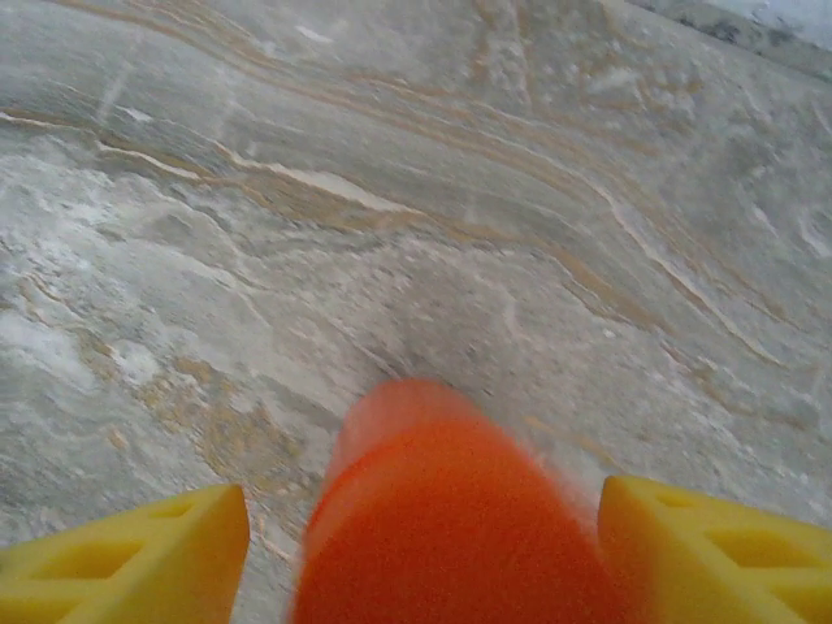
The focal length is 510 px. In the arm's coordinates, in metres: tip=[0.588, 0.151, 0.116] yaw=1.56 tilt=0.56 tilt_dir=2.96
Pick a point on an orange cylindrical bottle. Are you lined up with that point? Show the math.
Orange cylindrical bottle: pixel (518, 559)
Going straight down, the gripper lands at: (423, 504)
Gap right in the picture ≈ 0.014 m
Gap up in the picture ≈ -0.006 m
Picture right, in the arm's axes = (cos(yaw), sin(yaw)) = (cos(1.56), sin(1.56)) = (0.011, 1.000)
Picture up, in the arm's axes = (-sin(yaw), cos(yaw)) = (-1.000, 0.011)
Move = gap right × picture right + gap up × picture up = 0.014 × (0.011, 1.000) + (-0.006) × (-1.000, 0.011) = (0.006, 0.014) m
Goal = tip + move = (0.588, 0.151) + (0.006, 0.014) = (0.594, 0.165) m
Distance to move = √(0.006² + 0.014²) = 0.015 m
Lined up (within 0.02 m)? 0.015 < 0.02, so yes
